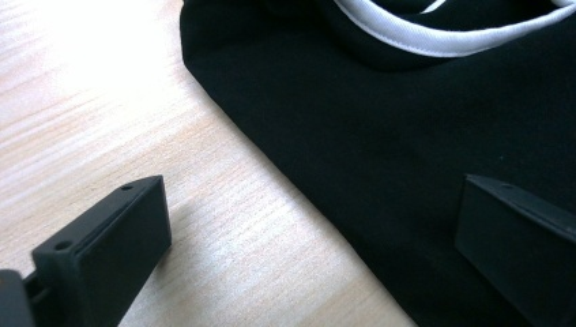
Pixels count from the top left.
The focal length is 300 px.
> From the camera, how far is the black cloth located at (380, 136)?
10.0 centimeters
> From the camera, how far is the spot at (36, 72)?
13.7 centimeters
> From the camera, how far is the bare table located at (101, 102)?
12.9 centimeters
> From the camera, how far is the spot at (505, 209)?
6.8 centimeters
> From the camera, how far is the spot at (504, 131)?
10.0 centimeters
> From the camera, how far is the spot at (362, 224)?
9.0 centimeters
